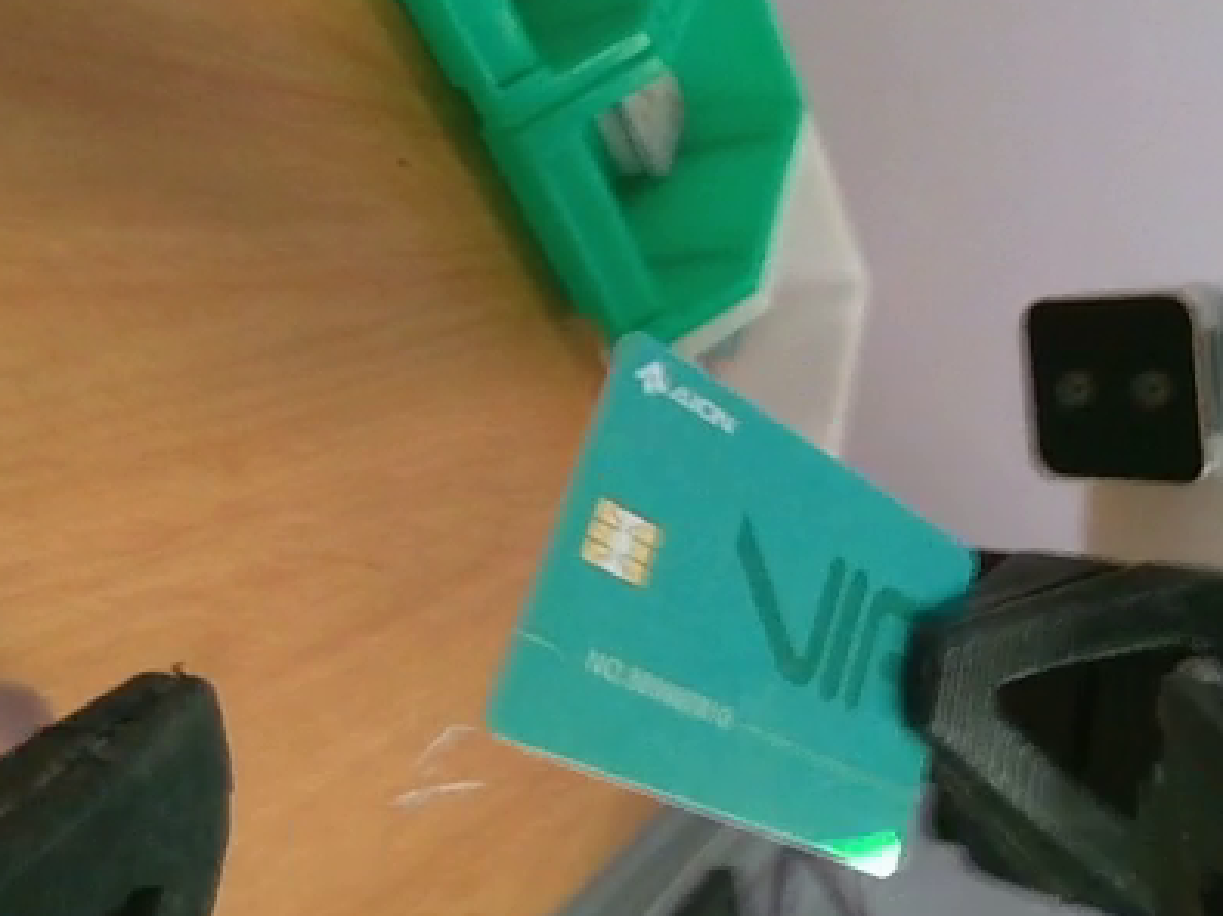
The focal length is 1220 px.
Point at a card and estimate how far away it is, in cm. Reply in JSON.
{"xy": [729, 589], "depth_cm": 16.9}
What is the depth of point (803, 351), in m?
0.645
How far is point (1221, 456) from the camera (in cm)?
25.0
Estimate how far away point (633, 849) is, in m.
0.526
